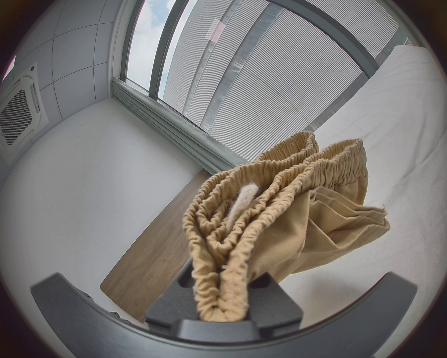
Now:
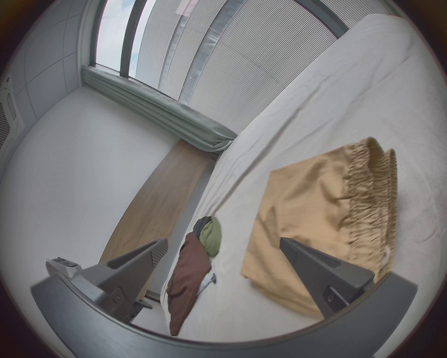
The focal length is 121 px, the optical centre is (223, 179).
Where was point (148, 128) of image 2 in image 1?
[172, 153]
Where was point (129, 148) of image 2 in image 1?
[150, 172]
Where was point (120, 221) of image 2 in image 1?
[132, 245]
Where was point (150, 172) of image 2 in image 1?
[169, 200]
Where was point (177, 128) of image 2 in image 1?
[201, 158]
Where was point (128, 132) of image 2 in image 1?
[151, 154]
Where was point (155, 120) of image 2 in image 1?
[179, 147]
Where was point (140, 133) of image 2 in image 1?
[163, 157]
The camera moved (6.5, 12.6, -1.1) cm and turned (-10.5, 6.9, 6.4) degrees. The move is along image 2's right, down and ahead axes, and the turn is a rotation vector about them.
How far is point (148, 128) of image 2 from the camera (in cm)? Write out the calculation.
Match in image 1: (172, 153)
Lens distortion: too large to triangulate
Estimated depth ≈ 114.1 cm
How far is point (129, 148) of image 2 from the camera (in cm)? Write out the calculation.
Match in image 1: (150, 172)
Lens distortion: too large to triangulate
Estimated depth ≈ 96.0 cm
